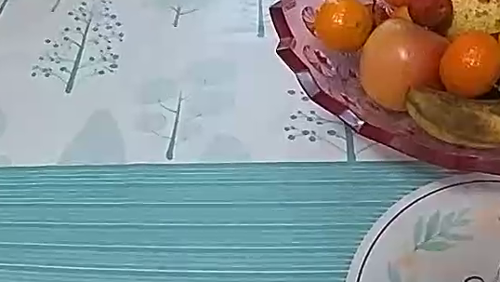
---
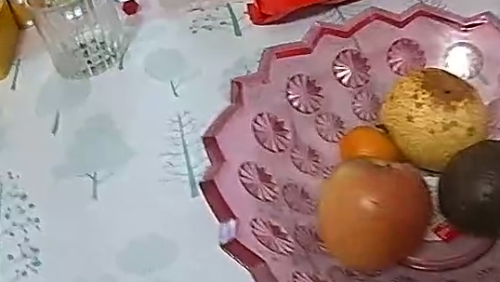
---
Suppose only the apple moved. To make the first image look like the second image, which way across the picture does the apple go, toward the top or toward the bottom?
toward the bottom
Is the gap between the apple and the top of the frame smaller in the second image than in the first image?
no
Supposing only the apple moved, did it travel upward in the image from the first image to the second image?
no
